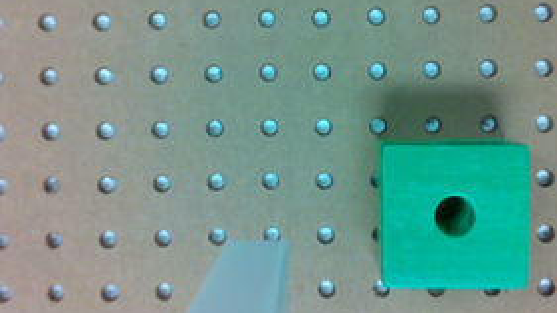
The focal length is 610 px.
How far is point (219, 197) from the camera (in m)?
0.273
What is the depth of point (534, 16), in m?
0.270
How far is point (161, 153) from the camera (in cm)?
27.3
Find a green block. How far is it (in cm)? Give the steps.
Location: (454, 228)
Opposite edges: (379, 214), (528, 214)
Size in pixels = 528 - 379 = 149 px
Actual size ≈ 5.8 cm
Distance = focal length · actual size / size in pixels = 610 · 5.8 / 149 = 23.7 cm
